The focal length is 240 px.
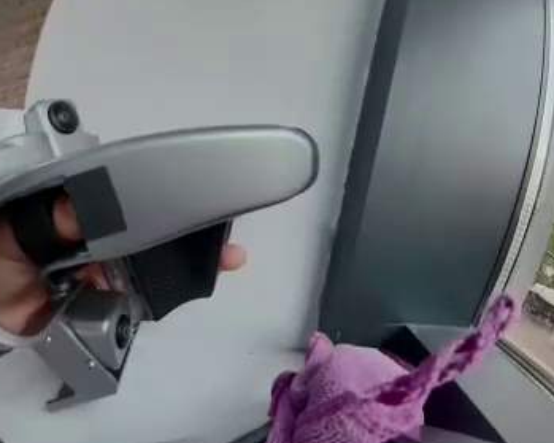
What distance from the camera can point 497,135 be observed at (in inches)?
4.37

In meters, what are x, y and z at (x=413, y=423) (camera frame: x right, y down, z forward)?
(0.046, 0.068, 0.054)

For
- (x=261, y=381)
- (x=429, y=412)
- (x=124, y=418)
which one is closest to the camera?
(x=429, y=412)

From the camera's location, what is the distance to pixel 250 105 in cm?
15.8

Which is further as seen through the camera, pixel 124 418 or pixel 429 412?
pixel 124 418

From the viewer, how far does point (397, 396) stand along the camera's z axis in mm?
57

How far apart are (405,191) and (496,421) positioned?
117 mm

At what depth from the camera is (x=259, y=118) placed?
0.519 ft

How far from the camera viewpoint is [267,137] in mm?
76

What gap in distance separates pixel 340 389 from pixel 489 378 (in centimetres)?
8.5

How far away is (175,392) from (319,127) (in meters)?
0.190

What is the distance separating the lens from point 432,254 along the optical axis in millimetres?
122

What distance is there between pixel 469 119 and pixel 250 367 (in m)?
0.211

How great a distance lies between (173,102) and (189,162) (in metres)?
0.118

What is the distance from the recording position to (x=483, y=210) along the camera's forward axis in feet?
0.386

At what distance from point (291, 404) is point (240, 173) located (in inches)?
3.38

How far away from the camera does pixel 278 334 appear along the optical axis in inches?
6.85

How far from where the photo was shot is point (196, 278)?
121 millimetres

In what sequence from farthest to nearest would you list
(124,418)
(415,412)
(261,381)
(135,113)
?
1. (135,113)
2. (261,381)
3. (124,418)
4. (415,412)

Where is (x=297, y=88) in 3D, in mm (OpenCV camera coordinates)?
(10, -86, 155)

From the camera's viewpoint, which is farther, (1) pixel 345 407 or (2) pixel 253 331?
(2) pixel 253 331

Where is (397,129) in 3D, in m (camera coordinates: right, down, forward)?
(0.057, -0.049, 0.113)
